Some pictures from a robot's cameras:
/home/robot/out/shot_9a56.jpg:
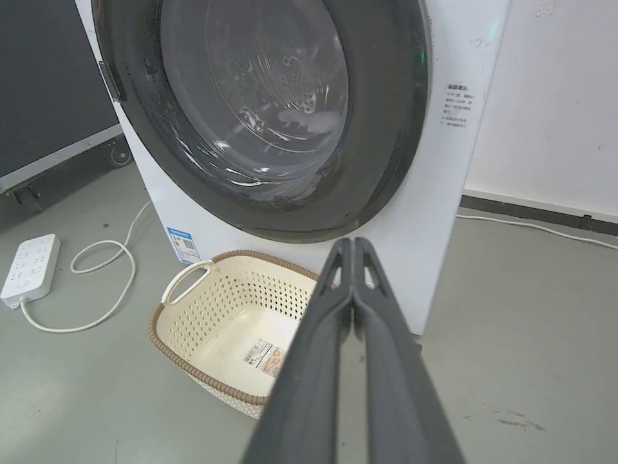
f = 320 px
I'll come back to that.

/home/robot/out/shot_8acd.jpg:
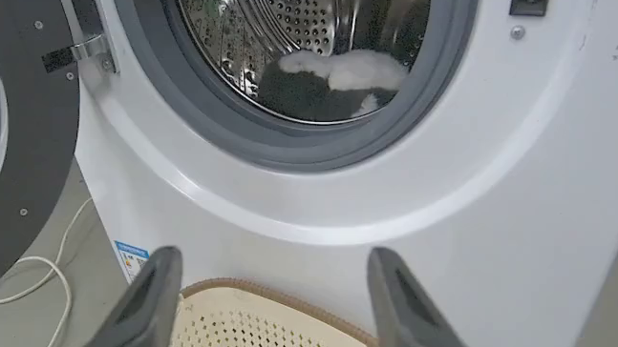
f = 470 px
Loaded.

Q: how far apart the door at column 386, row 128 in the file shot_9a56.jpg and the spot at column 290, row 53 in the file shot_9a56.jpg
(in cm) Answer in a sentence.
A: The straight-line distance between the door at column 386, row 128 in the file shot_9a56.jpg and the spot at column 290, row 53 in the file shot_9a56.jpg is 18.6 centimeters.
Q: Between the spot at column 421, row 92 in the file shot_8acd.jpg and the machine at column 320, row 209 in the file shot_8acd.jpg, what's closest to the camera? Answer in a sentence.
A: Of the machine at column 320, row 209 in the file shot_8acd.jpg and the spot at column 421, row 92 in the file shot_8acd.jpg, the one nearer the lens is the spot at column 421, row 92 in the file shot_8acd.jpg.
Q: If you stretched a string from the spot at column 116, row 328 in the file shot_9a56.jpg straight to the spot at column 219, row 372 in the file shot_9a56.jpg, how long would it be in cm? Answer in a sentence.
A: The direct distance between the spot at column 116, row 328 in the file shot_9a56.jpg and the spot at column 219, row 372 in the file shot_9a56.jpg works out to 28.0 centimeters.
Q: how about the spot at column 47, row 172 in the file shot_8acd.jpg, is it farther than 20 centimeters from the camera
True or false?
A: True.
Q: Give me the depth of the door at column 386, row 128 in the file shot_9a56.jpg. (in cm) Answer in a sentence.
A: The door at column 386, row 128 in the file shot_9a56.jpg lies at roughly 33.8 centimeters from the camera.
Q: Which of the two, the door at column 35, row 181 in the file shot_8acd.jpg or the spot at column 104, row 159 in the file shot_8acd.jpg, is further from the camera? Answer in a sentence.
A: Measured from the camera, the farther of the door at column 35, row 181 in the file shot_8acd.jpg and the spot at column 104, row 159 in the file shot_8acd.jpg is the spot at column 104, row 159 in the file shot_8acd.jpg.
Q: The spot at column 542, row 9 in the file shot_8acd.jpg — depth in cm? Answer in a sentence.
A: The spot at column 542, row 9 in the file shot_8acd.jpg has a depth from the camera of 33.5 centimeters.
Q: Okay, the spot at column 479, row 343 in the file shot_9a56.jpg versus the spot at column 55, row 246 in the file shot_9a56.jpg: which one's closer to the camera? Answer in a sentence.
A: Of the spot at column 479, row 343 in the file shot_9a56.jpg and the spot at column 55, row 246 in the file shot_9a56.jpg, the one in front from the camera's view is the spot at column 479, row 343 in the file shot_9a56.jpg.
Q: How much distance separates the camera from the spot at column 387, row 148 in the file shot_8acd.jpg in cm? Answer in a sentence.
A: Relative to the camera, the spot at column 387, row 148 in the file shot_8acd.jpg sits at a depth of 44.1 centimeters.
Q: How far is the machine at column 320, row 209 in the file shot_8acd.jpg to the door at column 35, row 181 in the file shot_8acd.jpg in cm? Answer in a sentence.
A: distance from the machine at column 320, row 209 in the file shot_8acd.jpg to the door at column 35, row 181 in the file shot_8acd.jpg is roughly 30.5 centimeters
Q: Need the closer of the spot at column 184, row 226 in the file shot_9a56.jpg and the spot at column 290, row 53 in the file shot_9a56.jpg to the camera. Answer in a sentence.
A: Between the spot at column 184, row 226 in the file shot_9a56.jpg and the spot at column 290, row 53 in the file shot_9a56.jpg, the one closer to the camera is the spot at column 290, row 53 in the file shot_9a56.jpg.
